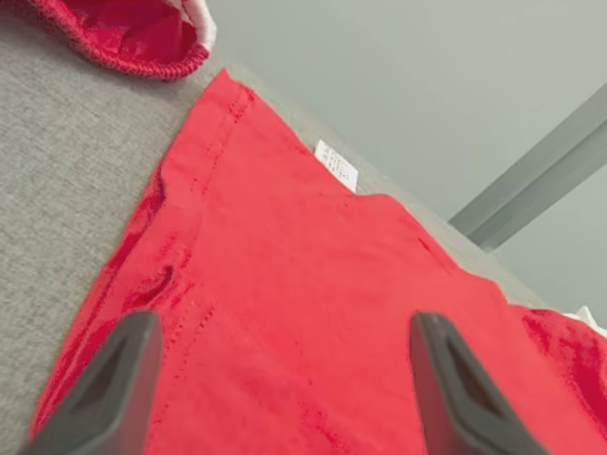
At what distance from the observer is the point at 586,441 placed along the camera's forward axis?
25.0cm

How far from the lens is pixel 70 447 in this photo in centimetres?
7.6

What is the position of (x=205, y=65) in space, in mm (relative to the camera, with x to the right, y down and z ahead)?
(-43, -71, 286)

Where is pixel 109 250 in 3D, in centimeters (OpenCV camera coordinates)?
(-5.2, 0.6, 17.0)

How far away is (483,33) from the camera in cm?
58.1

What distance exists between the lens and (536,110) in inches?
24.33

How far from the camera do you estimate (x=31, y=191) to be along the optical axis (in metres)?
0.167

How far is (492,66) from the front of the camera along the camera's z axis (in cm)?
59.6

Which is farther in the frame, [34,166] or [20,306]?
[34,166]

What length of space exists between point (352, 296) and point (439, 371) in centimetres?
12.1

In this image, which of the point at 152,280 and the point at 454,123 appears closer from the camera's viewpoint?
the point at 152,280

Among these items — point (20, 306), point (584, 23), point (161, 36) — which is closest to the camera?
point (20, 306)

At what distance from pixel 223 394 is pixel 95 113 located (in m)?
0.106

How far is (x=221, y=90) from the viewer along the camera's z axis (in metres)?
0.253

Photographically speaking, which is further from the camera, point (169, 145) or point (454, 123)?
point (454, 123)

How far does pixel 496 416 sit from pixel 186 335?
9.2cm

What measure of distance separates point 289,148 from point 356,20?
1.175 feet

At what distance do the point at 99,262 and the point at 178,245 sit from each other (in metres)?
0.024

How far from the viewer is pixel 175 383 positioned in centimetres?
14.8

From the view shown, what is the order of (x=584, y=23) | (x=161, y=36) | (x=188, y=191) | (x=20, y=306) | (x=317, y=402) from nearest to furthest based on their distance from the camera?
(x=20, y=306)
(x=317, y=402)
(x=188, y=191)
(x=161, y=36)
(x=584, y=23)

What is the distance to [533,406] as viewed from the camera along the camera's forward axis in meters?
0.243

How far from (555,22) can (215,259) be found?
0.482 meters

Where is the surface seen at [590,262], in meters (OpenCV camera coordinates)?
(0.298, 0.038, 0.677)
